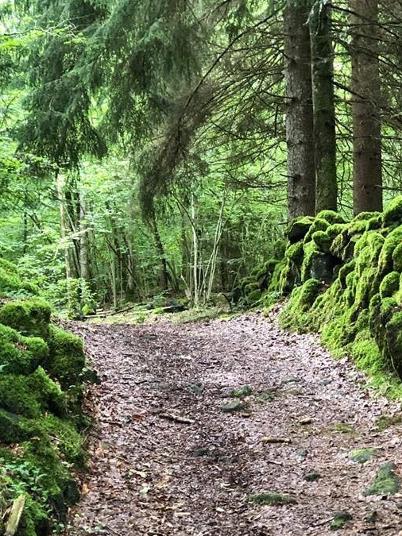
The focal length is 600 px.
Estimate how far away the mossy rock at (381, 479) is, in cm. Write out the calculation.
Edges: (365, 490), (398, 490)
Real span ≈ 28.0 cm
Span in pixels = 398 − 365 = 33 px
Distance from the camera = focal length × real span / span in pixels = 600 × 28.0 / 33 = 509.1 cm
